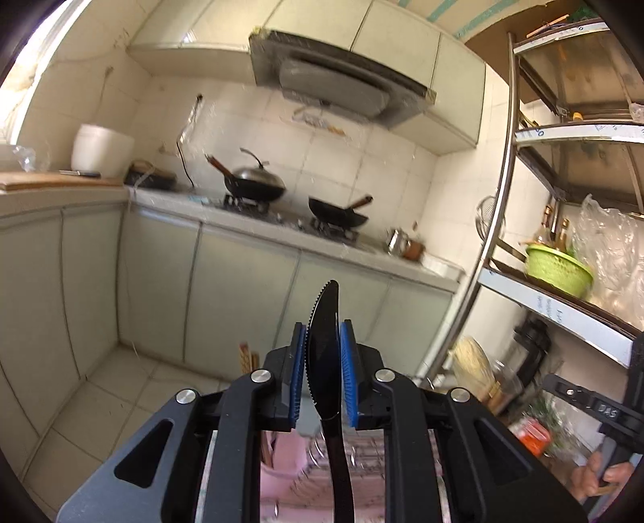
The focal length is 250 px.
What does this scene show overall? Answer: A wide-angle view of a kitchen with pale cabinets, white tiled walls, and pans on a stove beneath a range hood. In the foreground, a black gripper holds a dark knife upright above a pink container, and a metal shelving rack with various items stands on the right.
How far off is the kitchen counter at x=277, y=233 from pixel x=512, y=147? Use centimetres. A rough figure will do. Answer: 81
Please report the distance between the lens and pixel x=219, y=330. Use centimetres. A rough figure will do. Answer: 94
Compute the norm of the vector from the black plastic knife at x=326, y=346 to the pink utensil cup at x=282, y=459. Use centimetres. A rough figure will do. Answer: 18
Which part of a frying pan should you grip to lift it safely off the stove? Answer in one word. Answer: Handle
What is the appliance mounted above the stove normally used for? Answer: Removing cooking smoke and fumes
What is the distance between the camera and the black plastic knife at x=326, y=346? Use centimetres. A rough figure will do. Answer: 11
